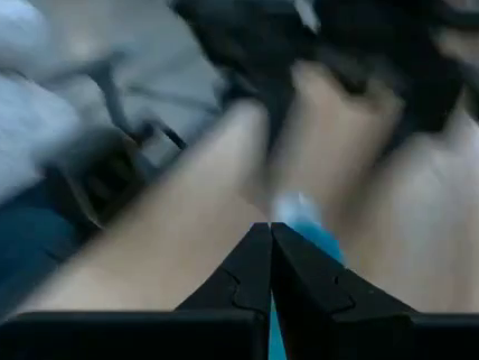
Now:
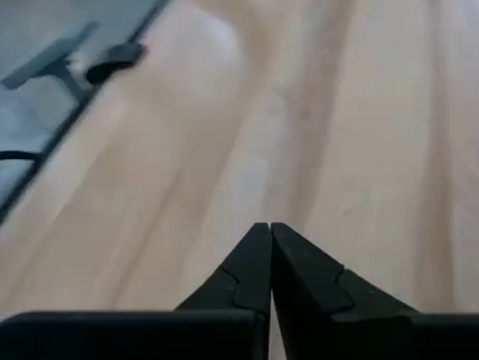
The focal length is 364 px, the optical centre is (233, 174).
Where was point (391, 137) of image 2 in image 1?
out of view
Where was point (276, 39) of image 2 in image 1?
hidden
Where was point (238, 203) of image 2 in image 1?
[400, 227]
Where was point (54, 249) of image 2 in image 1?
[217, 216]
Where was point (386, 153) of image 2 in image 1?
out of view
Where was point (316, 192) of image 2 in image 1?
[468, 237]
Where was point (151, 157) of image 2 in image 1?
[304, 170]
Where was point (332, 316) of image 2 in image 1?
on the gripper
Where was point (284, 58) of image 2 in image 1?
hidden
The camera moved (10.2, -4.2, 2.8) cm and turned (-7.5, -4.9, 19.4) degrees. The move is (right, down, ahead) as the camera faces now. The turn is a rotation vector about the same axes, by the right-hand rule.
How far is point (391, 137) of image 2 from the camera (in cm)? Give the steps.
In image 1: out of view, so can't triangulate
Depth ≈ 14.8 cm
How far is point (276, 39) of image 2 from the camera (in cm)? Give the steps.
In image 1: hidden, so can't triangulate
Depth ≈ 23.1 cm
